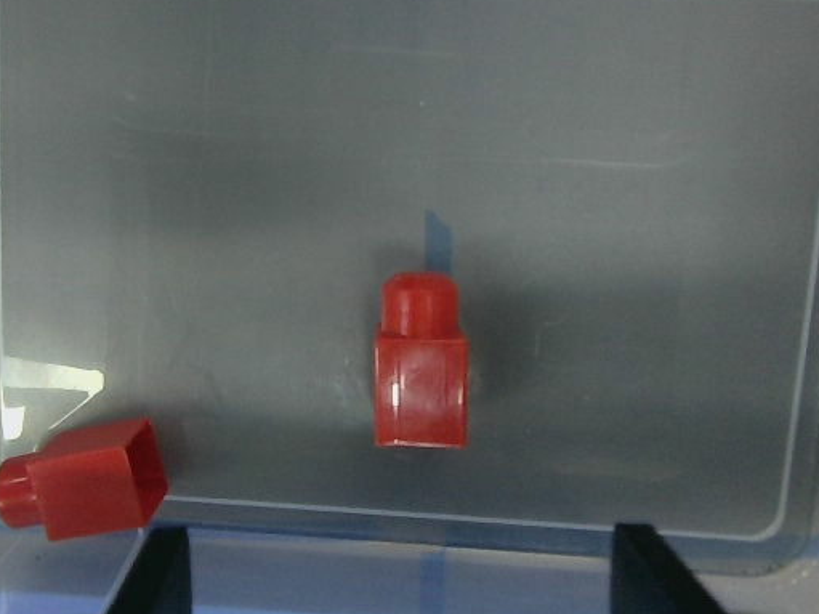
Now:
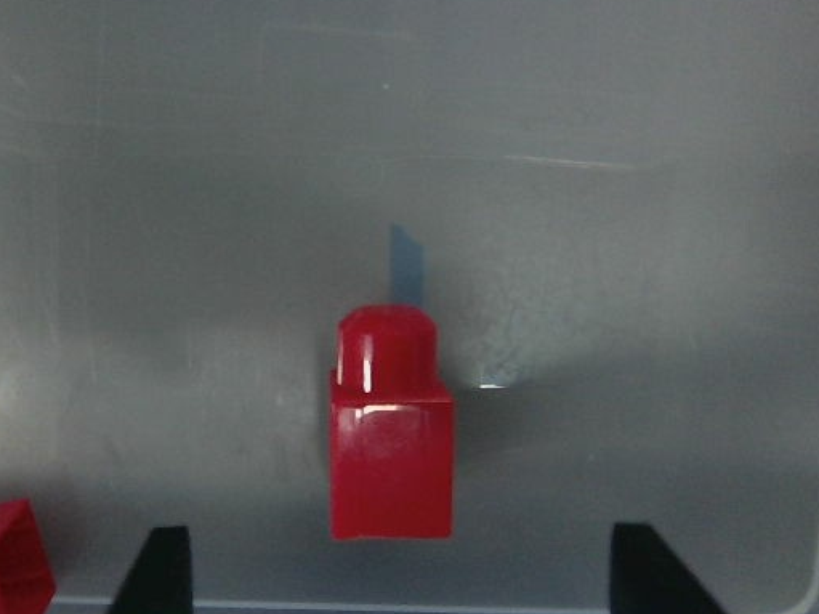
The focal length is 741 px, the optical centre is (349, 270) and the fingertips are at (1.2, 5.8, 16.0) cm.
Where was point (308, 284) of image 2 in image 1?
[361, 256]
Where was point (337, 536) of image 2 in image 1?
[379, 441]
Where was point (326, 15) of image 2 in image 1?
[377, 44]
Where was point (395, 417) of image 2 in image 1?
[424, 355]
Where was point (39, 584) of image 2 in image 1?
[156, 483]
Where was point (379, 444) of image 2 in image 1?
[411, 375]
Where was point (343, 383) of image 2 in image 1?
[386, 330]
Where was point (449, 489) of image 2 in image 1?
[465, 409]
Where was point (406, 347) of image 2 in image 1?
[433, 303]
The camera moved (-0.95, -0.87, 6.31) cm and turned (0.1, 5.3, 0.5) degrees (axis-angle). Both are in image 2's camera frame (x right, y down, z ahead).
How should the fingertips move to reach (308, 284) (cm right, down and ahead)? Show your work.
In image 1: (361, 256)
Lens distortion: small
With the camera's turn undone = (361, 256) rotated by (-0.1, -5.3, -0.5) degrees = (292, 257)
Disparity in y = 257 - 284 = -27 px
Pixels from centre = 257 - 270 = -13 px
Depth = (focal length * move down - pixels from centre * move ahead) / disparity = (741 * (-0.87) - (-13) * 6.31) / (-27) = (-644.67 - (-82.03)) / (-27) = -562.64 / (-27) = 20.8 cm
Right of the camera = (x - centre x) * depth / focal length = (308 - 349) * 20.8 / 741 = -1.2 cm
Down from the camera = (y - centre y) * depth / focal length = (284 - 270) * 20.8 / 741 = 0.4 cm
From the fingertips = (right, down, depth) - fingertips = (-1.2, 0.4, 20.8) - (1.2, 5.8, 16.0) = (-2.4, -5.4, 4.8) cm
Between the fingers? no
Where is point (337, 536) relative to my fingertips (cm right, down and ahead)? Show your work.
In image 1: (379, 441)
Lens distortion: small
With the camera's turn undone = (379, 441) rotated by (-0.1, -5.3, -0.5) degrees = (312, 442)
Disparity in y = 442 - 536 = -94 px
Pixels from centre = 442 - 270 = 172 px
Depth = (focal length * move down - pixels from centre * move ahead) / disparity = (741 * (-0.87) - 172 * 6.31) / (-94) = (-644.67 - 1085.32) / (-94) = -1729.99 / (-94) = 18.4 cm
Right of the camera = (x - centre x) * depth / focal length = (337 - 349) * 18.4 / 741 = -0.3 cm
Down from the camera = (y - centre y) * depth / focal length = (536 - 270) * 18.4 / 741 = 6.6 cm
From the fingertips = (right, down, depth) - fingertips = (-0.3, 6.6, 18.4) - (1.2, 5.8, 16.0) = (-1.5, 0.8, 2.4) cm
Between the fingers? no
